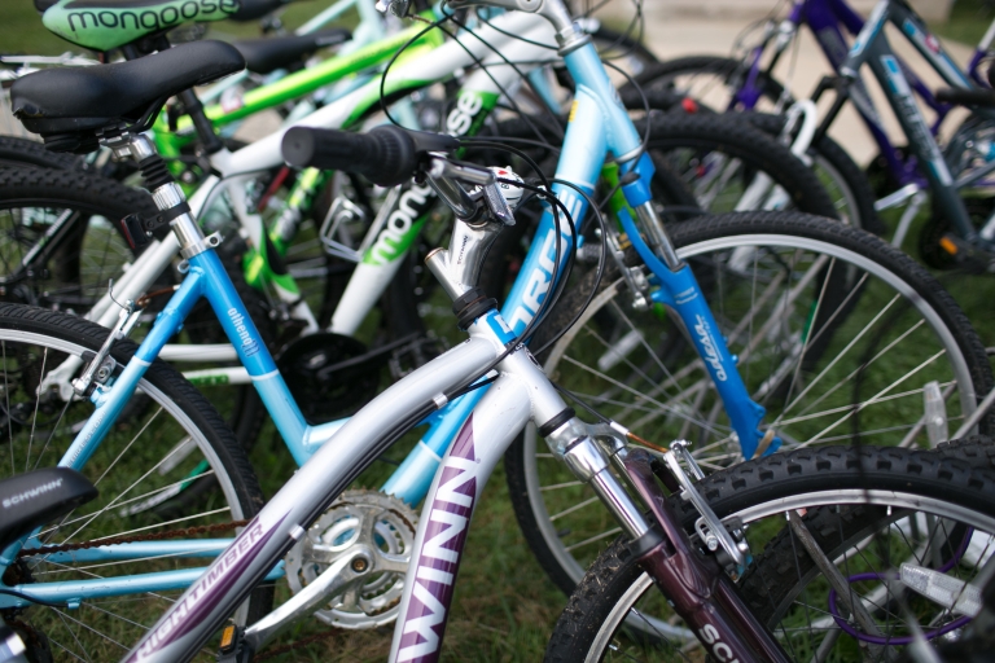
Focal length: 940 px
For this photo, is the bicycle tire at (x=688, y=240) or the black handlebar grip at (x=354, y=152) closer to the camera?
black handlebar grip
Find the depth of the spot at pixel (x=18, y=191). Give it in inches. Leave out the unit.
47.5
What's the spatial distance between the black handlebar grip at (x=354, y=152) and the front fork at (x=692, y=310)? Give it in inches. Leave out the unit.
20.5
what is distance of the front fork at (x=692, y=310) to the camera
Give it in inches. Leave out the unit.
45.2
